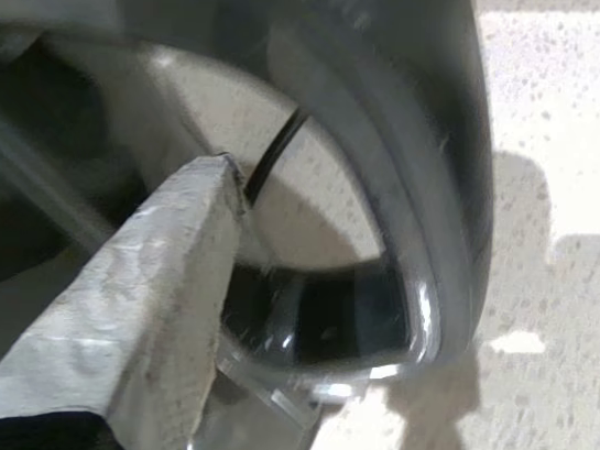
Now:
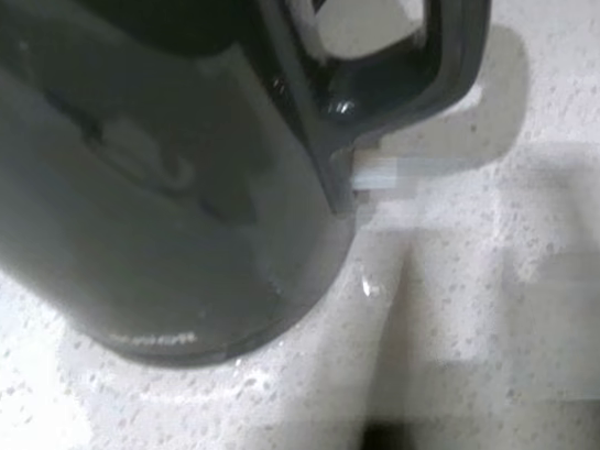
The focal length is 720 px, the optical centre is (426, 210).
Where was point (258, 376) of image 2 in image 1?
out of view
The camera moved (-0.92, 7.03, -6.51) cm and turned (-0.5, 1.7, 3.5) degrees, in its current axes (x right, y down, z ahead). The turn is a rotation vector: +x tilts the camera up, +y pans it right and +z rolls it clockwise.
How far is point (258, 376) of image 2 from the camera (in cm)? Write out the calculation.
In image 1: out of view, so can't triangulate
Depth by eye ~ 30.4 cm
